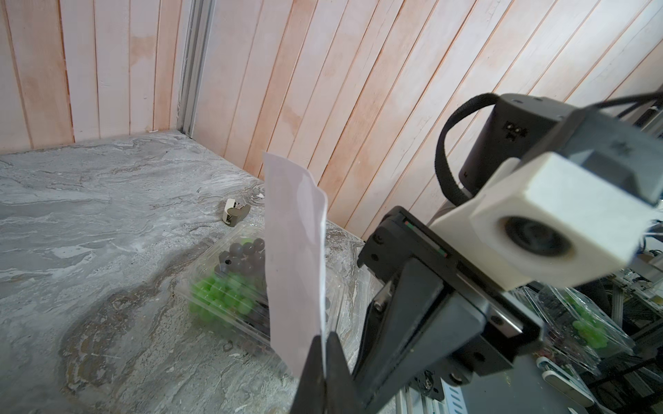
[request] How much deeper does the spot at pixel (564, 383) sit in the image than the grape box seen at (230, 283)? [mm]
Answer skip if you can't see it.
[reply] 217
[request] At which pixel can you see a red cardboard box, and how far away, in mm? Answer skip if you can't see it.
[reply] skip
